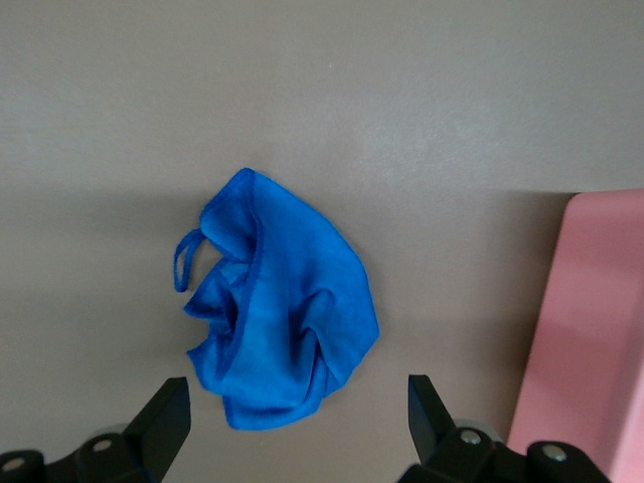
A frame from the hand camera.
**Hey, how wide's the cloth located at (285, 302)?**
15.0 centimeters

